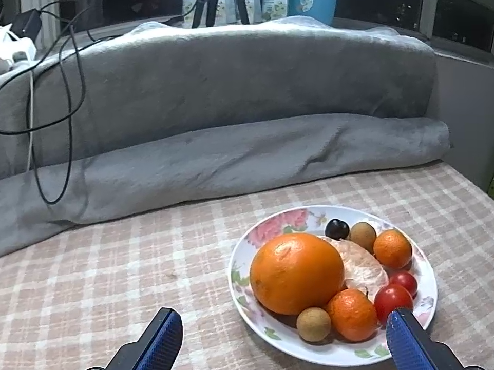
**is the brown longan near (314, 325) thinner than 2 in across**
yep

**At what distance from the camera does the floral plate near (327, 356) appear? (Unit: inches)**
8 in

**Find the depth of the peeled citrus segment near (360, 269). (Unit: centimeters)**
26 cm

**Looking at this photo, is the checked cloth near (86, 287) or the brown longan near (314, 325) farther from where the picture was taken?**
the checked cloth

